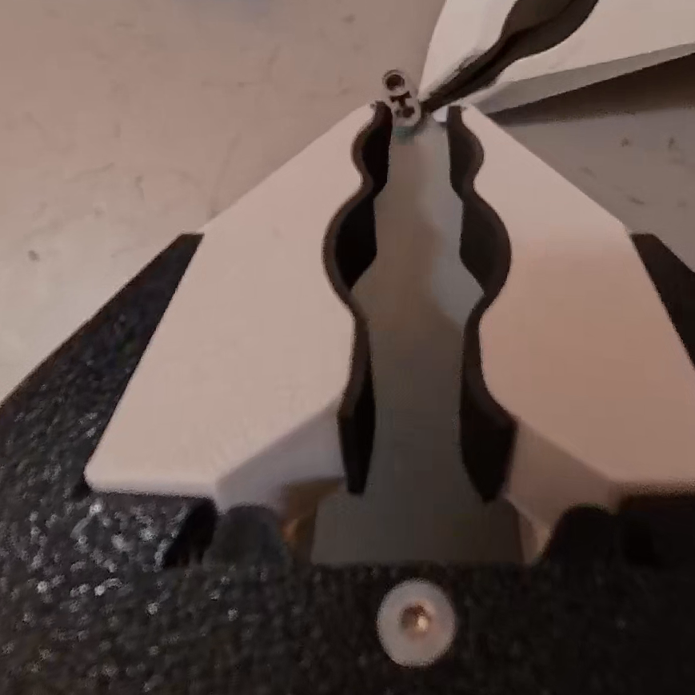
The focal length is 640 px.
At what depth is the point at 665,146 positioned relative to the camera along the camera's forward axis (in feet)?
0.504

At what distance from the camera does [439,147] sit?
0.154 m

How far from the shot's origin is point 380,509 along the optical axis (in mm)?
156

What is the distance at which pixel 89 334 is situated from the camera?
0.086 m

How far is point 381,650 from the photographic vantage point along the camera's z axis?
0.185 ft

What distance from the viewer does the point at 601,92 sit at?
0.153 metres

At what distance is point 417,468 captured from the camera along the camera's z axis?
0.510 feet

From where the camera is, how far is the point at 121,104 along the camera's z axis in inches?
6.02
